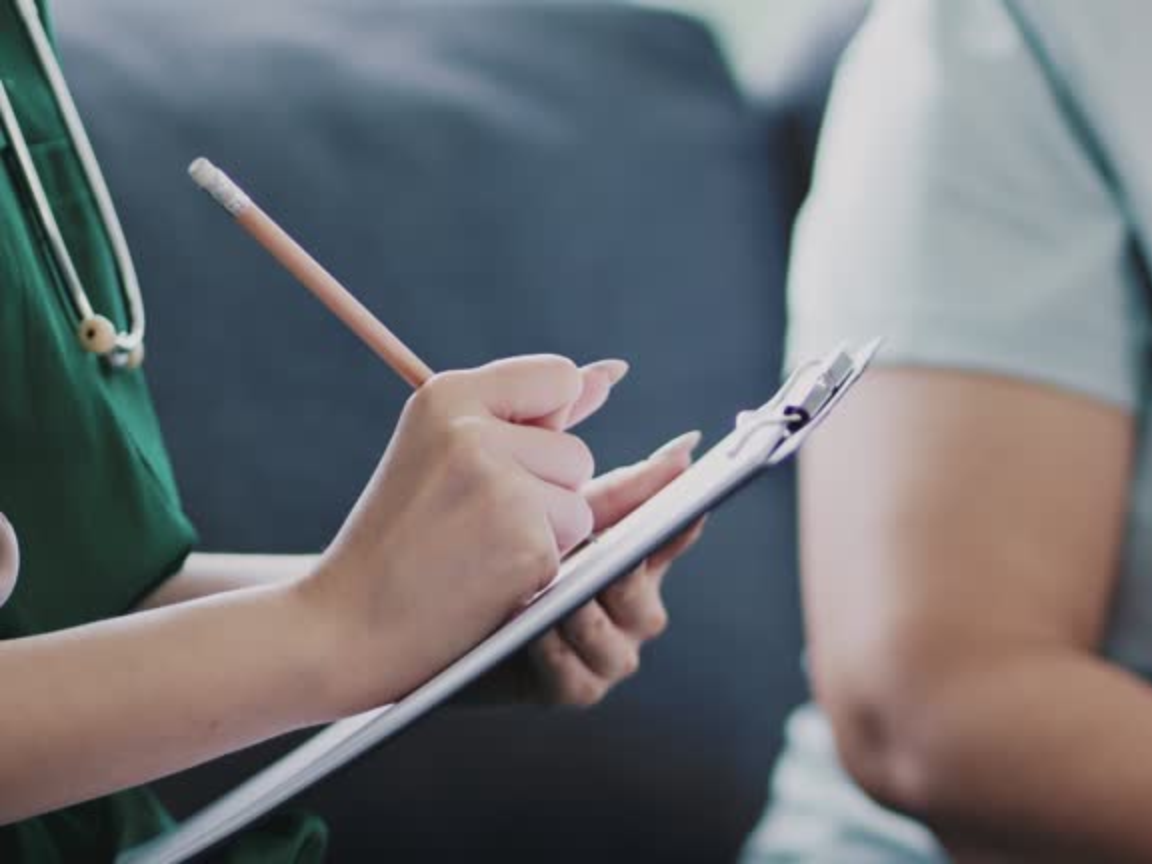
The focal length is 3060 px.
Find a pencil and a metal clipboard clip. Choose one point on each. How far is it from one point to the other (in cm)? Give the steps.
Pencil: at (311, 273), depth ≈ 95.1 cm
Metal clipboard clip: at (803, 401), depth ≈ 94.8 cm
Gap in the image plane ≈ 15.8 cm
Depth gap = 95.1 − 94.8 = 0.3 cm
Distance = √(gap in the image plane² + depth gap²) = √(15.8² + 0.3²) = 15.8 cm
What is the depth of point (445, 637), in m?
0.918
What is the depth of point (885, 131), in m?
1.399
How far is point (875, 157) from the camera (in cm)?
139.6
